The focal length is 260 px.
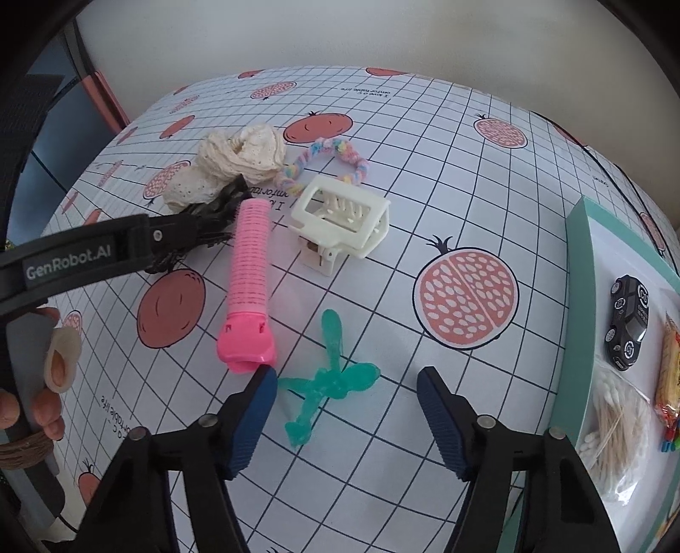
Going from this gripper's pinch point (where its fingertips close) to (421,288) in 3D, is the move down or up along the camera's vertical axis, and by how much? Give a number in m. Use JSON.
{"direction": "up", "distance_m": 0.043}

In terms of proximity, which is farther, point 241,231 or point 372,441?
point 241,231

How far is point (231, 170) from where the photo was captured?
0.163 meters

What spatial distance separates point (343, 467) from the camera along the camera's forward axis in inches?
4.44

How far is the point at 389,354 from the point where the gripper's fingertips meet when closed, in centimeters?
2.4

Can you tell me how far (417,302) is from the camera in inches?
5.63

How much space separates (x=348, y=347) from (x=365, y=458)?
0.195 ft

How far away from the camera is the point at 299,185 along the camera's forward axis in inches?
6.33

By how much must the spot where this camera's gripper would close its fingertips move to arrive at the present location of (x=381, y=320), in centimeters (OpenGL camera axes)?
(1.9, 2.6, -1.2)

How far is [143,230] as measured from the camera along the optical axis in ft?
0.240

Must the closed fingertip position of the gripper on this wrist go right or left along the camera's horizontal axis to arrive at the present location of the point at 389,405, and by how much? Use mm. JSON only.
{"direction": "right", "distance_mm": 21}

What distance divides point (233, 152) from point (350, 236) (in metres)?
0.115

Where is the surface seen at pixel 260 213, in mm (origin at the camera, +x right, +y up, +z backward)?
(-52, 53, -150)

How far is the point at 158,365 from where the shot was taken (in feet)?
0.470

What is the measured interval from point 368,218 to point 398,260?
0.035 m

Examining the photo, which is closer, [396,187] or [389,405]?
[389,405]

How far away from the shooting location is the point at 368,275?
15.2cm

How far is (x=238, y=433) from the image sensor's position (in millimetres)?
70

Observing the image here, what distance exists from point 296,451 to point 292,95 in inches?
15.47

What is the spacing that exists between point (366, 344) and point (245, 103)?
15.06 inches

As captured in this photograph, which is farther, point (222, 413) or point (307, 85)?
point (307, 85)

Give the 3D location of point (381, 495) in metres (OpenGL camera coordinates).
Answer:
(0.018, -0.098, -0.105)

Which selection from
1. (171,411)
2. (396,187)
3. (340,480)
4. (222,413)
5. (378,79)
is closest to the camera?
(222,413)

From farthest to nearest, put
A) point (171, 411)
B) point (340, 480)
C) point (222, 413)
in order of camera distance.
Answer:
point (171, 411)
point (340, 480)
point (222, 413)

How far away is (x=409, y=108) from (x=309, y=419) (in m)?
0.308

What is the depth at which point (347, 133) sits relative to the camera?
0.215 m

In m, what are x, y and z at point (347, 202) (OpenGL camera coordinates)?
(0.001, 0.055, -0.140)
